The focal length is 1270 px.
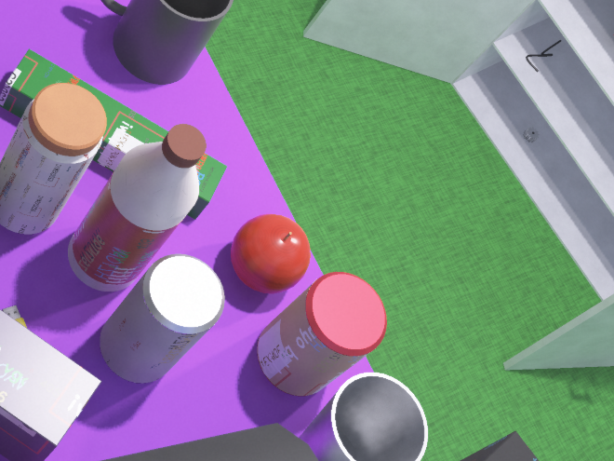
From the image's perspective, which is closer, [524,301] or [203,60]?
[203,60]

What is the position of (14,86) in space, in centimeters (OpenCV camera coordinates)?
(-24.9, -12.3, 108.1)

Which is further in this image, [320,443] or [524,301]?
[524,301]

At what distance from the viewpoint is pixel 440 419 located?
225.5 centimetres

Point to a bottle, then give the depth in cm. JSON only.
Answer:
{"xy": [138, 210], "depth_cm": 95.6}

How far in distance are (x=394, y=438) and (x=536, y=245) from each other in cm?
152.3

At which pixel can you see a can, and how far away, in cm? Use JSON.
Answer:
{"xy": [322, 333], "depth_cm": 101.8}

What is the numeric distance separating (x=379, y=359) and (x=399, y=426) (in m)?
1.200

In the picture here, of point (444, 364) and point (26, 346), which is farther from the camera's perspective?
point (444, 364)

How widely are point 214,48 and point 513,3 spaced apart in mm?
569

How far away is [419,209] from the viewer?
8.013 ft

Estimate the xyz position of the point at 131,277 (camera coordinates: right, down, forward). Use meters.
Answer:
(-0.147, 0.040, 1.063)

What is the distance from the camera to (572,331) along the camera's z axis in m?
2.203

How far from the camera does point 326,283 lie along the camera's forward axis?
3.410 ft

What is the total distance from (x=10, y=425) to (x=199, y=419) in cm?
18.5

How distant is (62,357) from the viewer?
3.115 feet

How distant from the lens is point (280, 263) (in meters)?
1.091

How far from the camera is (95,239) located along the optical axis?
1.018 m

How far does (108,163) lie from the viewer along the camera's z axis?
1120mm
